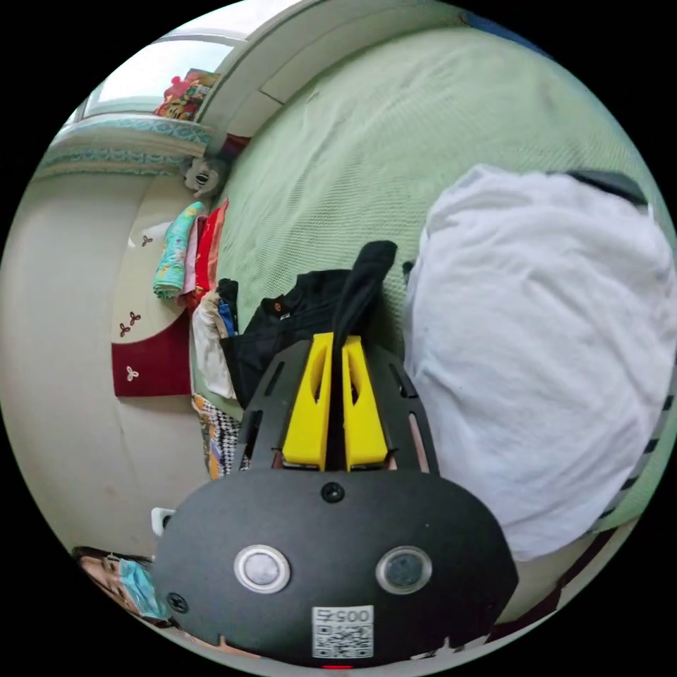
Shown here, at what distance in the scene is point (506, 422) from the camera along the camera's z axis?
9.6 cm

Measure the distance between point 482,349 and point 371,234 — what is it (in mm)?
217

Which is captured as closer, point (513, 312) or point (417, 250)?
point (513, 312)

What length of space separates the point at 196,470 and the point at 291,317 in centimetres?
152.6

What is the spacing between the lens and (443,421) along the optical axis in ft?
0.476

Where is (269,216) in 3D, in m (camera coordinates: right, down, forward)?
(-0.205, -0.357, 0.472)

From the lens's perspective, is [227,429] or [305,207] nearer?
[305,207]

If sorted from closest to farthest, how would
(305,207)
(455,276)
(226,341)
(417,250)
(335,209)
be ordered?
(455,276) < (417,250) < (335,209) < (305,207) < (226,341)

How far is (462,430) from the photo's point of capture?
0.415 feet

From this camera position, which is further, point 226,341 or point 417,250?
point 226,341

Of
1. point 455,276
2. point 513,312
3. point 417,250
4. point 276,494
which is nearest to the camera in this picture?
point 276,494

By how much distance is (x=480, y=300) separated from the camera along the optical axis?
109mm

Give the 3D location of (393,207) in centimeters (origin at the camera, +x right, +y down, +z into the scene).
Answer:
(7.0, -18.2, 22.6)

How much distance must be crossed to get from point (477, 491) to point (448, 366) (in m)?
0.109

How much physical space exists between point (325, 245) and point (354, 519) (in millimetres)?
352

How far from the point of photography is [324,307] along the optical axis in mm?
309

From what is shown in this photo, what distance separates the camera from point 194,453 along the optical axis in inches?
41.46

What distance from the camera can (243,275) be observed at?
56.2 cm

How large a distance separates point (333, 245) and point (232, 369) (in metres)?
0.450

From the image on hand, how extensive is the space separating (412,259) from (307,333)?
209 millimetres

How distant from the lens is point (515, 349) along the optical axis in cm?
9.2

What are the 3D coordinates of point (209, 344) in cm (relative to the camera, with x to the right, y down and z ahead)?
(-43.2, 0.7, 56.1)

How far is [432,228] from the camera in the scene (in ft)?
0.482
